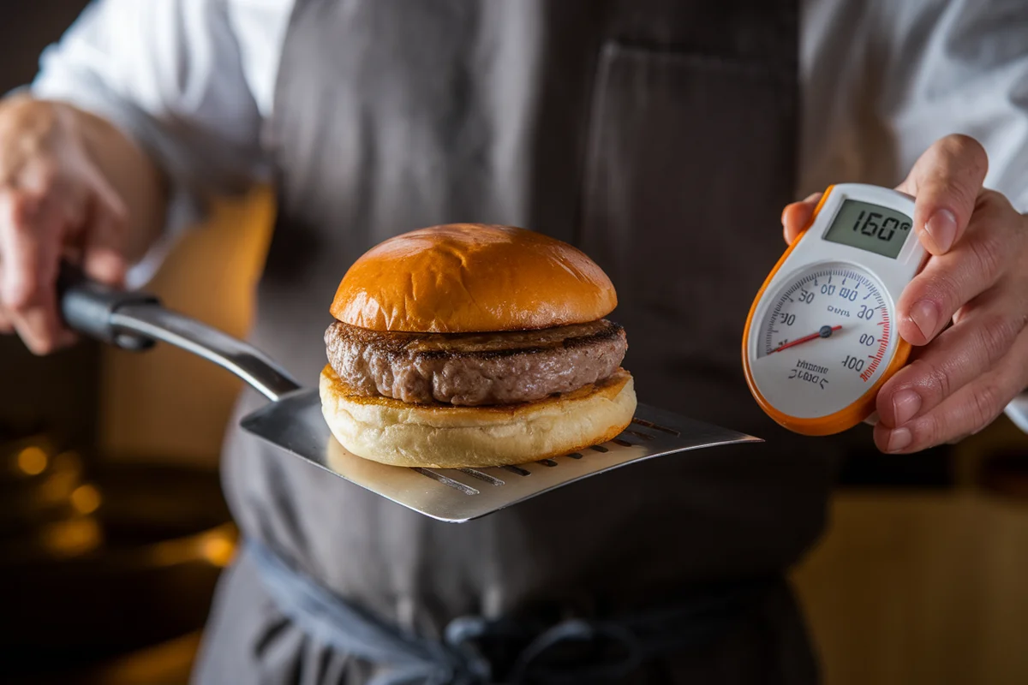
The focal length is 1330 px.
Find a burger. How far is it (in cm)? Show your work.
Pixel: (473, 350)
Opposite edges: (328, 354), (627, 347)
Size in the image = √((627 - 328)² + (354 - 347)²) = 299 px
True size ≈ 11.2 cm
Distance = focal length × true size / size in the image = 1330 × 11.2 / 299 = 49.8 cm
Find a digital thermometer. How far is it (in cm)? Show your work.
Pixel: (833, 312)
Opposite edges: (790, 428), (880, 188)
Size in the image = √((880 - 790)² + (428 - 188)²) = 256 px
True size ≈ 9.4 cm
Distance = focal length × true size / size in the image = 1330 × 9.4 / 256 = 48.8 cm
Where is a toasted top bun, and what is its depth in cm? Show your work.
Pixel: (472, 282)
Opposite edges: (340, 283), (610, 279)
Size in the image = √((610 - 340)² + (283 - 279)²) = 270 px
True size ≈ 9.9 cm
Distance = focal length × true size / size in the image = 1330 × 9.9 / 270 = 48.8 cm
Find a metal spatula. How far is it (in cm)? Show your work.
Pixel: (318, 441)
Opposite edges: (66, 318), (755, 441)
Size in the image = √((755 - 66)² + (441 - 318)²) = 700 px
True size ≈ 27.4 cm
Distance = focal length × true size / size in the image = 1330 × 27.4 / 700 = 52.1 cm
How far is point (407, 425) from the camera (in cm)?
50.4
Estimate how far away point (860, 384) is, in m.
0.475
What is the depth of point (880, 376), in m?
0.473
